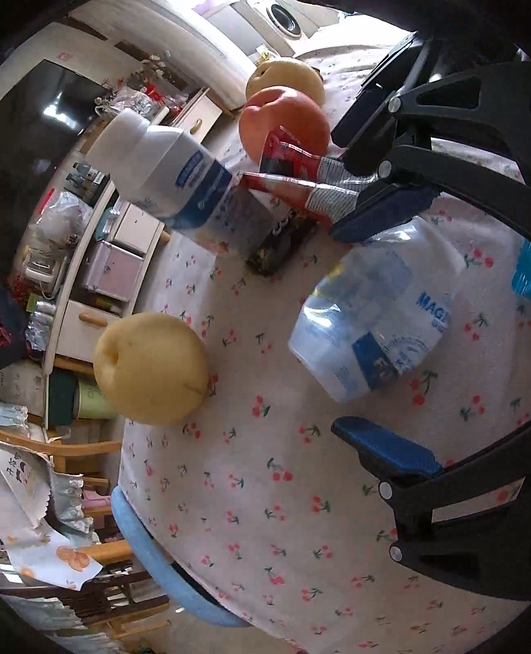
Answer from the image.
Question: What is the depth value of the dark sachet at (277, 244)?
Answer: 6.1 inches

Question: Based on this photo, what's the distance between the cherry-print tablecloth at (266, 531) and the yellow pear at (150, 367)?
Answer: 4.9 inches

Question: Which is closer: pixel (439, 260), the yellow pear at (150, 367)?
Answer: pixel (439, 260)

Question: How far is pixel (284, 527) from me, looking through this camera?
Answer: 4.6 inches

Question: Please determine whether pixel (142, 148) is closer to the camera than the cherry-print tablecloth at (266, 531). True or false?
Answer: true

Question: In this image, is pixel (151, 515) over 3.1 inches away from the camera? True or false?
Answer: true

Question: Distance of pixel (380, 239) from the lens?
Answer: 4.0 inches

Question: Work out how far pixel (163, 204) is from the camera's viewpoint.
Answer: 4.7 inches

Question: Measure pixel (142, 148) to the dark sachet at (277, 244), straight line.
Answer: 4.0 inches

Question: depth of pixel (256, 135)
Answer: 5.6 inches

